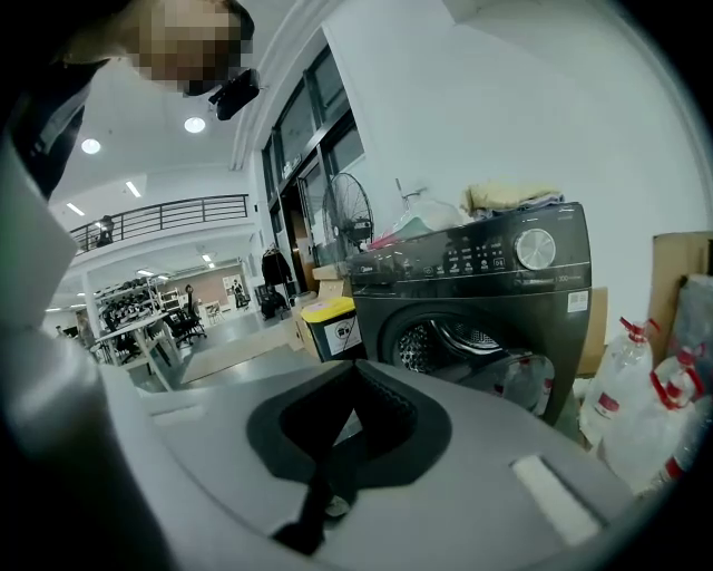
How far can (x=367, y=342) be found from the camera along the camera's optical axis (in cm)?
57.3

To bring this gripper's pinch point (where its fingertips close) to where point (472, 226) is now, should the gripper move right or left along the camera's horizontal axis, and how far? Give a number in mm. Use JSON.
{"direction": "right", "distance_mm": 210}

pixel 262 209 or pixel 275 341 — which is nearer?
pixel 275 341

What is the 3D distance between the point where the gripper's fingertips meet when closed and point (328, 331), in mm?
999

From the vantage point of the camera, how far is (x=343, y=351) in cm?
108.8

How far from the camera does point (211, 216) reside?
3825 mm

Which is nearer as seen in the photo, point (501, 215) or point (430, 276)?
point (501, 215)

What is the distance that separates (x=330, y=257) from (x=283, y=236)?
180.4 cm

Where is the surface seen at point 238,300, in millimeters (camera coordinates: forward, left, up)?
(5982, 4759, -812)

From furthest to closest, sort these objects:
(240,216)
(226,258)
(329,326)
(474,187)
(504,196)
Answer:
(226,258) > (240,216) > (329,326) > (474,187) > (504,196)

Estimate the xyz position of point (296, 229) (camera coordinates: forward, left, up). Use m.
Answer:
(3.278, 1.229, 1.057)

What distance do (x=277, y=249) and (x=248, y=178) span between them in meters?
3.05

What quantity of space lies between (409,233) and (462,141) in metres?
0.92

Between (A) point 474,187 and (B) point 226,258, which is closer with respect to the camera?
(A) point 474,187

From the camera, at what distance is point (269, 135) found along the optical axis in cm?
325.1

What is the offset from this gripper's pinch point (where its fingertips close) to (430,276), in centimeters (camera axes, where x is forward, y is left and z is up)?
(22.6, -16.1, 6.2)

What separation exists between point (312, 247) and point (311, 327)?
1.87 metres

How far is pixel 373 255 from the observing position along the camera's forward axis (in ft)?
1.48

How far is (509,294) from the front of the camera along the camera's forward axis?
227 millimetres

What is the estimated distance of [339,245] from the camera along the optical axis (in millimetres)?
2233

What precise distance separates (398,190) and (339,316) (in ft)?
3.15

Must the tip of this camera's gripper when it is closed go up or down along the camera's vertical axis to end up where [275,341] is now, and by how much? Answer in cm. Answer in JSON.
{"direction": "down", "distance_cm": 77.8}

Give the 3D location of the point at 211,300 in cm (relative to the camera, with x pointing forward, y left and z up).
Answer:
(566.1, 601.2, -83.0)

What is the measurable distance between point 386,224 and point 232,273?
7571 millimetres

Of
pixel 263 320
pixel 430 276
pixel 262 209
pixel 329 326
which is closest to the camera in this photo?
pixel 430 276

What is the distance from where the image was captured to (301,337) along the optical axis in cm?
169.1

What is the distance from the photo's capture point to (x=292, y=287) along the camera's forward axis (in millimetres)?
3854
